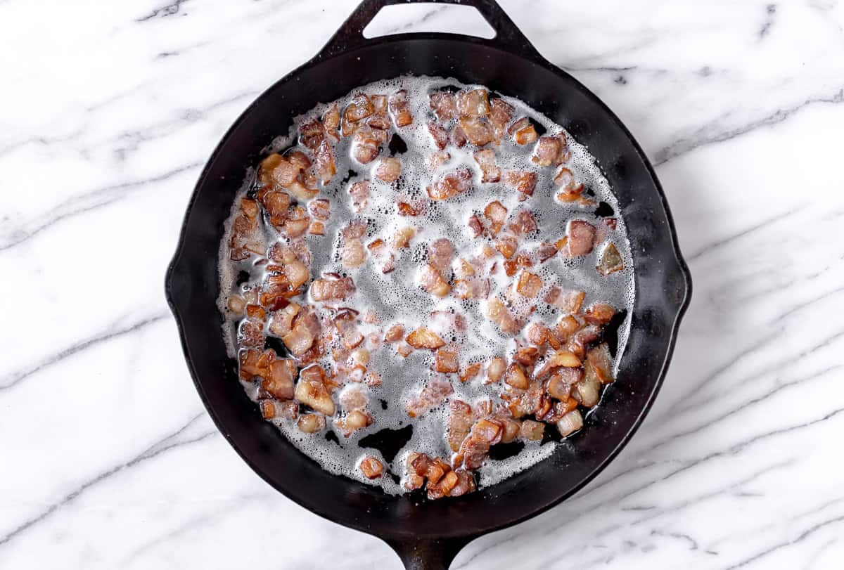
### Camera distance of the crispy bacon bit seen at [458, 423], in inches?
That's 27.9 inches.

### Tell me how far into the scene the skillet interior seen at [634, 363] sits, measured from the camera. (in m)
Maybe 0.712 meters.

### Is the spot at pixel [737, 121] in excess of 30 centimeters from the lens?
Yes.

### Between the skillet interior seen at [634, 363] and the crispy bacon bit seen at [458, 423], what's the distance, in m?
About 0.112 meters, straight-line.

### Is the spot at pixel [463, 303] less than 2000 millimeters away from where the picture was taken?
Yes.

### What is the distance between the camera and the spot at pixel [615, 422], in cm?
Approximately 70.3 centimeters.

